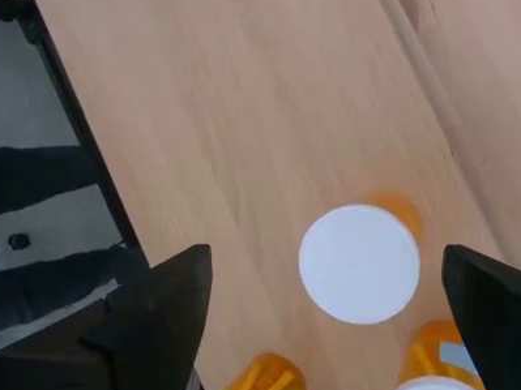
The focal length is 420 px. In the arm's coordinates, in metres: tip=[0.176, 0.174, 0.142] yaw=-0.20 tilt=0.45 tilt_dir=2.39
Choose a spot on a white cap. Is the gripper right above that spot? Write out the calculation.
White cap: pixel (361, 252)
Going straight down, the gripper lands at: (371, 224)
Gap right in the picture ≈ -0.004 m
Gap up in the picture ≈ -0.011 m
Picture right, in the arm's axes = (cos(yaw), sin(yaw)) = (cos(-0.20), sin(-0.20)) = (0.980, -0.199)
Picture up, in the arm's axes = (-sin(yaw), cos(yaw)) = (0.199, 0.980)
Move = gap right × picture right + gap up × picture up = -0.004 × (0.980, -0.199) + (-0.011) × (0.199, 0.980) = (-0.006, -0.010) m
Target = tip + move = (0.176, 0.174) + (-0.006, -0.010) = (0.170, 0.164) m
Distance to move = √((-0.006)² + (-0.010)²) = 0.012 m
Lined up (within 0.02 m)? 0.012 < 0.02, so yes
